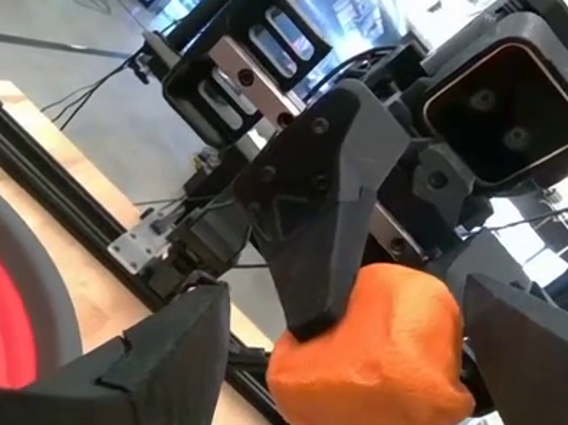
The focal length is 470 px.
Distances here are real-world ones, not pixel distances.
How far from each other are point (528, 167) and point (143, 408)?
0.518 ft

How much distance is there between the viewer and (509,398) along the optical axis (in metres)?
0.085

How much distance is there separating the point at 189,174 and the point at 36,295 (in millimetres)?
3345

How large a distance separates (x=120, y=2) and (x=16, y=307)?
226.58 inches

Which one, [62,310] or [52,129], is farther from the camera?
[52,129]

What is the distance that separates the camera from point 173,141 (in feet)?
11.920

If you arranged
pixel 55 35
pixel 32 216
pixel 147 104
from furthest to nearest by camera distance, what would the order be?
pixel 147 104, pixel 55 35, pixel 32 216

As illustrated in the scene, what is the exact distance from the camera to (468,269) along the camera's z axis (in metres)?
0.144

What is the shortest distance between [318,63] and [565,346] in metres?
0.124

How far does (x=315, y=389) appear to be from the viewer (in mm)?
87

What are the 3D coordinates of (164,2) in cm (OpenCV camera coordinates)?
(-134.3, -238.0, 527.2)

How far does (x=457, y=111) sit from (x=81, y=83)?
335.9cm

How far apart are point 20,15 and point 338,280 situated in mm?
3717

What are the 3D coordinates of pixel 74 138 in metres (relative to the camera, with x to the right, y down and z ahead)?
(-1.127, -0.399, 2.539)

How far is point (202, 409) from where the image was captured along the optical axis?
0.086 meters

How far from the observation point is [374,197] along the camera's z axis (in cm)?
13.0

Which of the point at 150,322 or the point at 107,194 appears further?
the point at 107,194

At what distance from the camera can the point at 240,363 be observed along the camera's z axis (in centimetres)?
64.2

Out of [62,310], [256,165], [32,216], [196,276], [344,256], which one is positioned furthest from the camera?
[196,276]

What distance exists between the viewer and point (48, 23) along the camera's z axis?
337.4 centimetres

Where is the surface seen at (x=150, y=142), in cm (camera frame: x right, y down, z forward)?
(-93.7, -49.1, 330.8)

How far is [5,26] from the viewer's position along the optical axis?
283.0 cm

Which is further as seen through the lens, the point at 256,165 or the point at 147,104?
the point at 147,104
